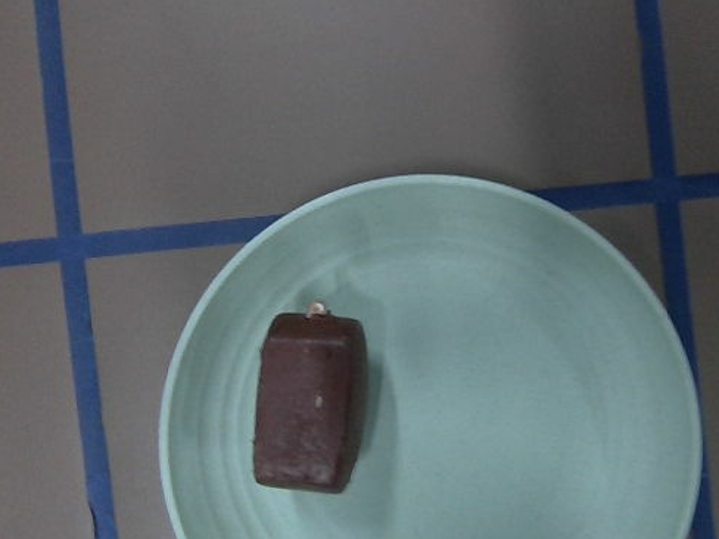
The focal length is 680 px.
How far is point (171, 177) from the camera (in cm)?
27.2
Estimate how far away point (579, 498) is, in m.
0.273
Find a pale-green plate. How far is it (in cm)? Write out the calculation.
Pixel: (506, 530)
Endpoints: (161, 422), (699, 422)
Apparent size = 699 − 161 = 538 px
Actual size ≈ 19.8 cm
Distance = focal length × actual size / apparent size = 680 × 19.8 / 538 = 25.0 cm
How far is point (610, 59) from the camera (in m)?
0.273
